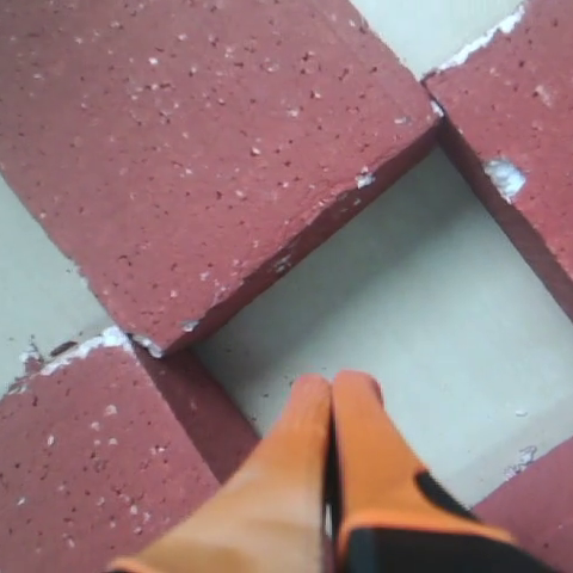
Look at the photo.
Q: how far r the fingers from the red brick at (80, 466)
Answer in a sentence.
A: That's about 110 millimetres.
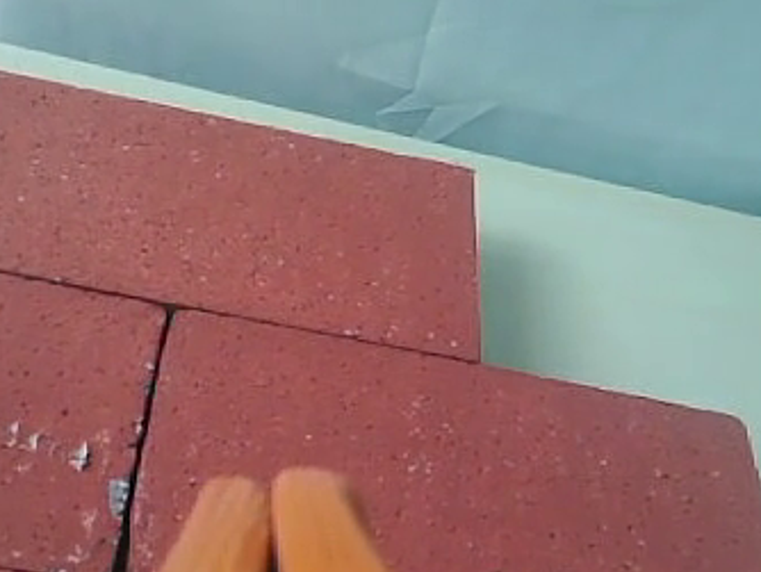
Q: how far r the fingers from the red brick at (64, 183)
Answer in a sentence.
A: That's about 374 millimetres.
